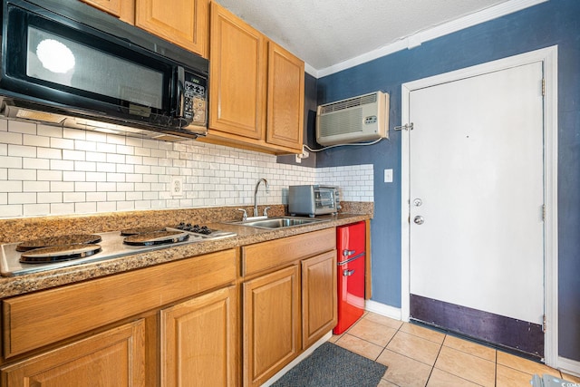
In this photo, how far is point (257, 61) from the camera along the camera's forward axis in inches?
68.4

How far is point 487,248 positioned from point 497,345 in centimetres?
70

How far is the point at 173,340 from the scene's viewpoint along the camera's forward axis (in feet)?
3.25

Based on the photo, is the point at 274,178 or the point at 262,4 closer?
the point at 262,4

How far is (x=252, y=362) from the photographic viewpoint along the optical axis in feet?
4.30

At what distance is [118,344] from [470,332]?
2308 mm

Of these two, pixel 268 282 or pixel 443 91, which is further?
pixel 443 91

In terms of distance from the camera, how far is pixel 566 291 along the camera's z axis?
64.1 inches

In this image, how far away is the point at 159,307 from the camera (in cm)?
96

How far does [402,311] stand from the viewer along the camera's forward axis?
2.28m

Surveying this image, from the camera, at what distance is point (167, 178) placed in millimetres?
1587

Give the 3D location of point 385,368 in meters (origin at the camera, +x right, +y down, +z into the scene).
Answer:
(0.61, 1.12, 1.66)

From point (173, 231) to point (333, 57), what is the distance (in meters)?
2.29

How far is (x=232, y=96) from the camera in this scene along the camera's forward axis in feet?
5.19

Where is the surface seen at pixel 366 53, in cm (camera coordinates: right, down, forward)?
(74, -136, 251)

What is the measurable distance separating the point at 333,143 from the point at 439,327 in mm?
1868

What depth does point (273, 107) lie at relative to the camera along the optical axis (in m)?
1.88

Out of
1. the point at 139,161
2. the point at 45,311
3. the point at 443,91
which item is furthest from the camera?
the point at 443,91

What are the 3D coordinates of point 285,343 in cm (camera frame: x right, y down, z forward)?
(-3, 88, 150)

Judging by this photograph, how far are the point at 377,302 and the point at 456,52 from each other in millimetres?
2233

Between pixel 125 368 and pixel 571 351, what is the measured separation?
2448mm

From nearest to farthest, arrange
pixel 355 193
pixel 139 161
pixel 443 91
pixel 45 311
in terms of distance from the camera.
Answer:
pixel 45 311 < pixel 139 161 < pixel 443 91 < pixel 355 193

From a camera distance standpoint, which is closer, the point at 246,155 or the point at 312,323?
the point at 312,323
